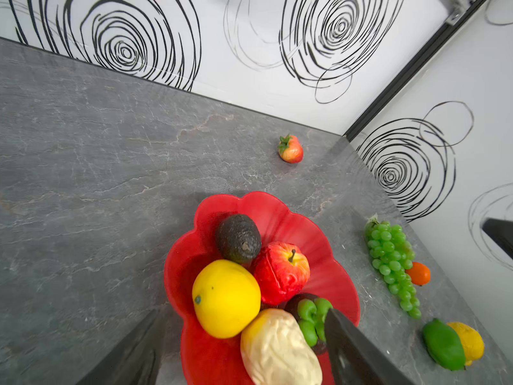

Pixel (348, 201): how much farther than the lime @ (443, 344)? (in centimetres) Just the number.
19.5
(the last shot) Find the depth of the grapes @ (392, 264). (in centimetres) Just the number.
41.8
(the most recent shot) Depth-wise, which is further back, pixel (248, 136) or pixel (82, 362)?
pixel (248, 136)
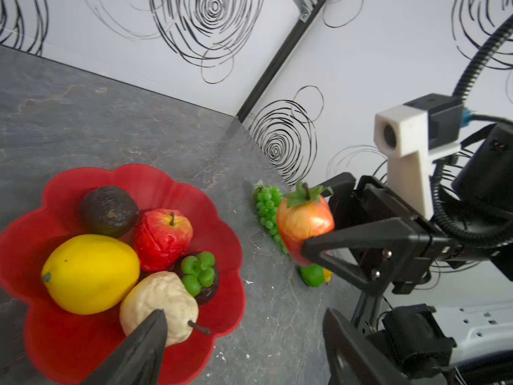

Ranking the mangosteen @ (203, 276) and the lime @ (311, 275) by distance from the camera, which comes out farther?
lime
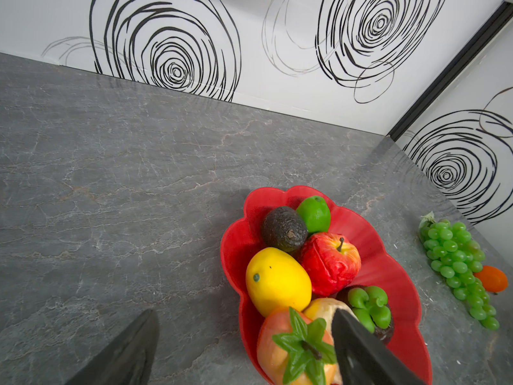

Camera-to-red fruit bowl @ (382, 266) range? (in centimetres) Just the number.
30.8
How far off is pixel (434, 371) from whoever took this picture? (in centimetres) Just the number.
28.1
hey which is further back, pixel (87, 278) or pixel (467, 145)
pixel (467, 145)
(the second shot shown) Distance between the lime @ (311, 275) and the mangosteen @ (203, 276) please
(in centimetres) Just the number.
28.1
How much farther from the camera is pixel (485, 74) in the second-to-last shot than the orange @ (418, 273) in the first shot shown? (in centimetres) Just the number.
8.9
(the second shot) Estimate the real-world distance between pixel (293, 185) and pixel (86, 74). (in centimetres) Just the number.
66.5
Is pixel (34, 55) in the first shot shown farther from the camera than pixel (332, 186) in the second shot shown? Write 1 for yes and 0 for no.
1
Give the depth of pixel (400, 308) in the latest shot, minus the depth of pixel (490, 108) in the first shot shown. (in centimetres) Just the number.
-30.1
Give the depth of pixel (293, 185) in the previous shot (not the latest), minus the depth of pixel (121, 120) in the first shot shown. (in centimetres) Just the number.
47.7
